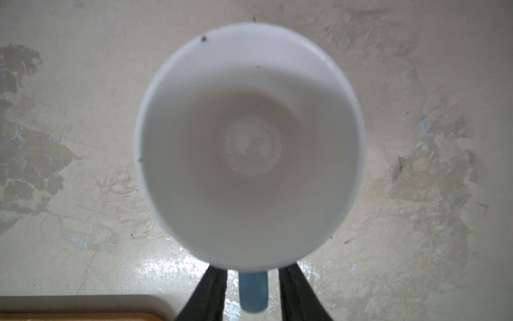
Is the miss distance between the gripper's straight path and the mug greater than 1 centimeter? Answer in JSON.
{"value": true}
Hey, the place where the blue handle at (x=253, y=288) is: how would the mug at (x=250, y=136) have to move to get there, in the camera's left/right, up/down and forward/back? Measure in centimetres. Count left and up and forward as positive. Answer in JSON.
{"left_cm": -0.3, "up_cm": -7.1, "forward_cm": -8.6}
